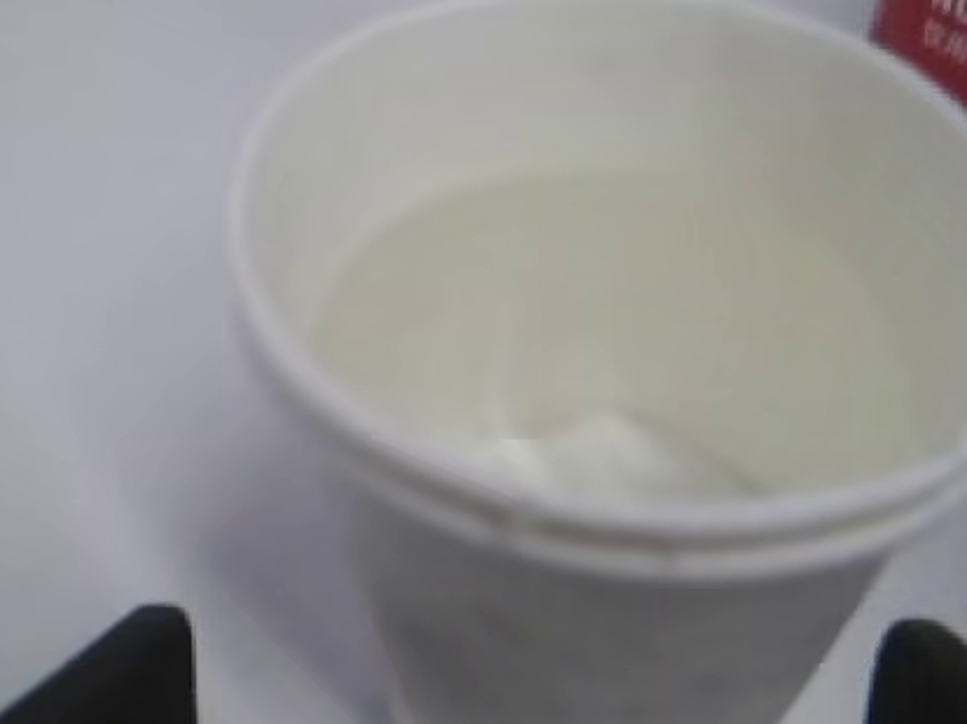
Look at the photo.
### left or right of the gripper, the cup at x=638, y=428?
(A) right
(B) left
A

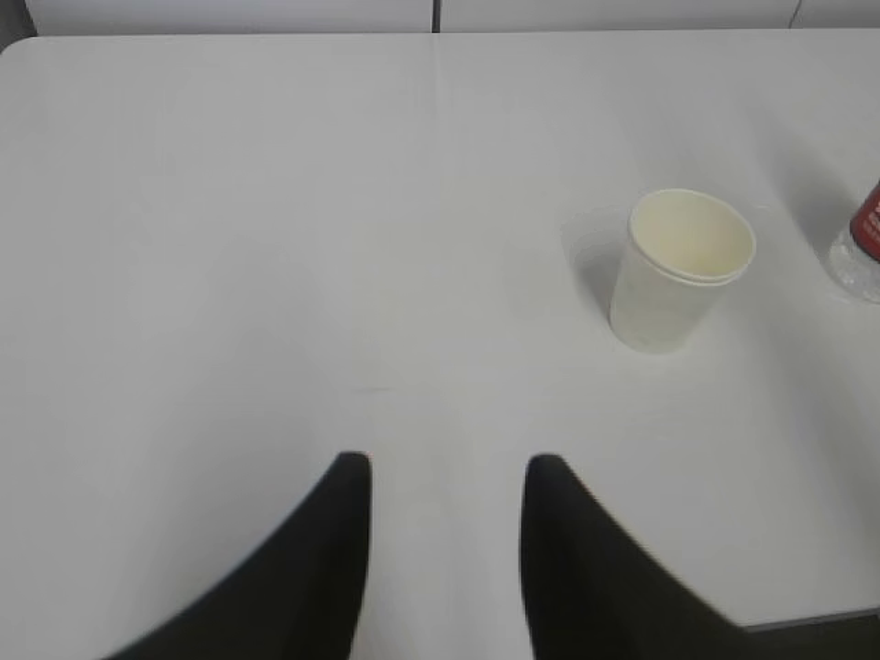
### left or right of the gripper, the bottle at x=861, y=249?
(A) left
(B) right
B

